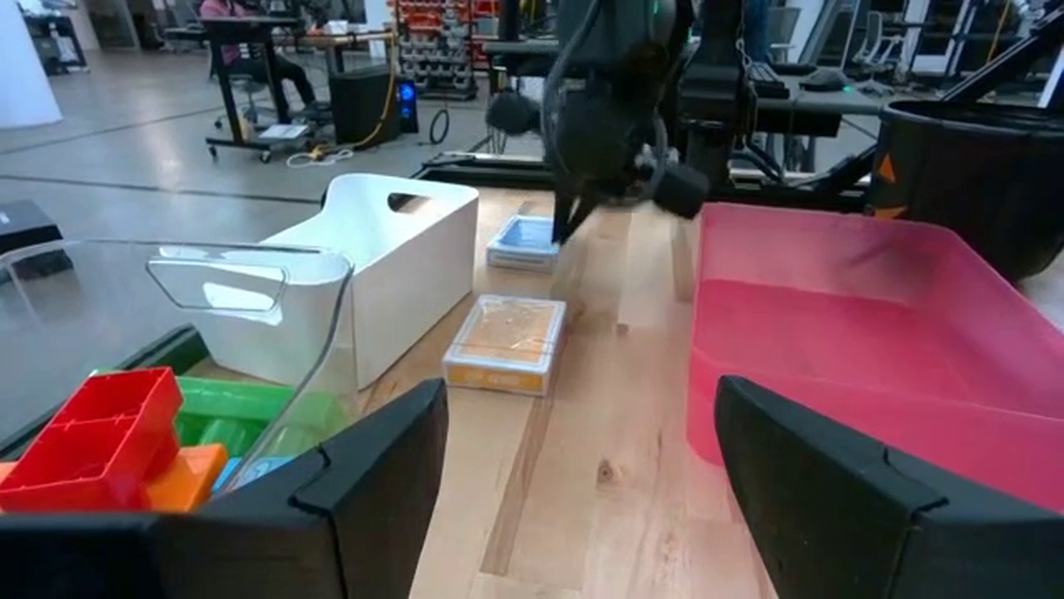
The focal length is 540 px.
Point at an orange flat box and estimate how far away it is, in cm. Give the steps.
Location: (506, 340)
Edges: (455, 338), (557, 349)
Apparent size = sqrt((557 - 455)^2 + (349 - 338)^2) = 103 px
Real size ≈ 6.9 cm
Distance = focal length * real size / apparent size = 540 * 6.9 / 103 = 36.2 cm
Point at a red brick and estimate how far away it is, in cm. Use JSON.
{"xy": [92, 435], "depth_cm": 19.6}
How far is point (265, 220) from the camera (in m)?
2.890
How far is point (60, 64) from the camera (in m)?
5.339
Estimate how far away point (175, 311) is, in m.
0.311
